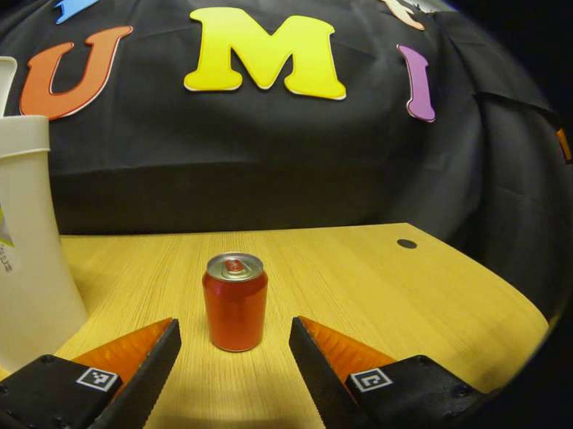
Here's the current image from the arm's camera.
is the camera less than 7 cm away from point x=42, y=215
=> No
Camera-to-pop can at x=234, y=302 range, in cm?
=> 18.2
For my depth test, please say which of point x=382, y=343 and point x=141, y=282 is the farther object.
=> point x=141, y=282
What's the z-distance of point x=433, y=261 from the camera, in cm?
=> 46.2
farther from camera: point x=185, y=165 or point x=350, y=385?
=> point x=185, y=165
